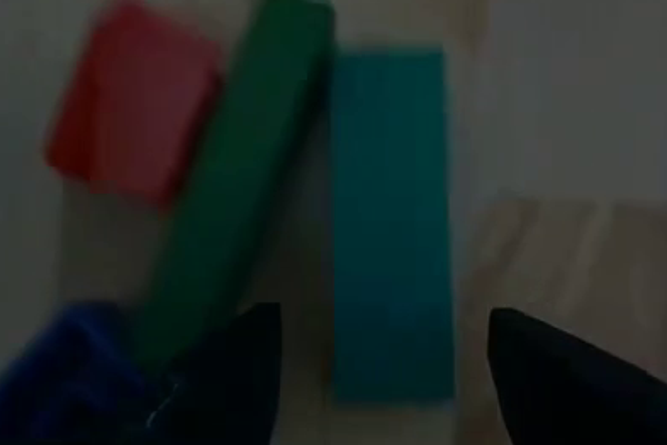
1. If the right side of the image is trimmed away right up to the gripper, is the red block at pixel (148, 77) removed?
no
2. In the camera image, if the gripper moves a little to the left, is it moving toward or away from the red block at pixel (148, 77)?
toward
